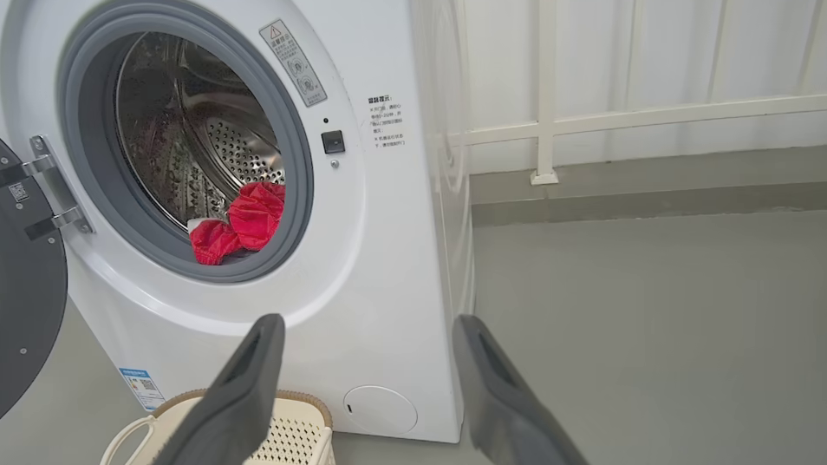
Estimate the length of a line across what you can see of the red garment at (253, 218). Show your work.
True span ≈ 9.4 cm
Edges: (248, 249), (261, 182)
Apparent span = √((261 - 248)² + (249 - 182)²) = 68 px
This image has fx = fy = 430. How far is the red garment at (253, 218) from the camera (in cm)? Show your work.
Distance = focal length · true span / apparent span = 430 · 9.4 / 68 = 59.4 cm
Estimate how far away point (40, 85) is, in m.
0.48
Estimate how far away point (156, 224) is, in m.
0.59
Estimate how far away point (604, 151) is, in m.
1.20
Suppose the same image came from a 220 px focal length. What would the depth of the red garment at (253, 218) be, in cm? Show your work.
Distance = focal length · true span / apparent span = 220 · 9.4 / 68 = 30.4 cm
